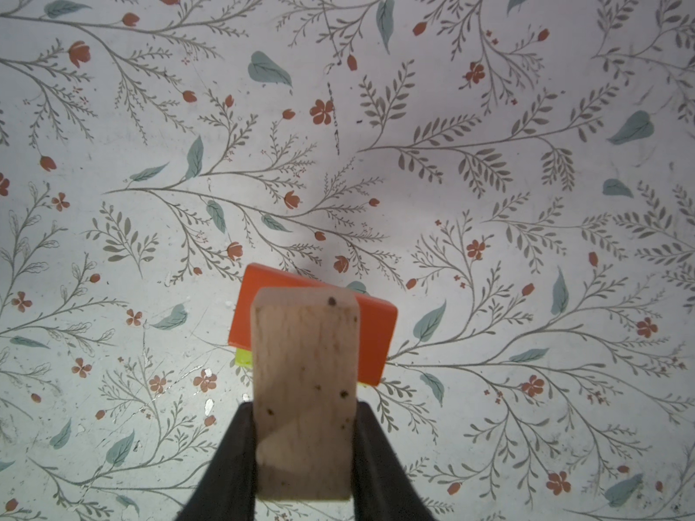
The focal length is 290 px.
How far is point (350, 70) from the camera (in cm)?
20.1
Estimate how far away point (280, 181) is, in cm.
20.7
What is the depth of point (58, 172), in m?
0.207
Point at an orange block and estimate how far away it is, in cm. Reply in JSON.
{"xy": [378, 313], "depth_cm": 10.8}
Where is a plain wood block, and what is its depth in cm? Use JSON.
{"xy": [303, 321], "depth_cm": 7.5}
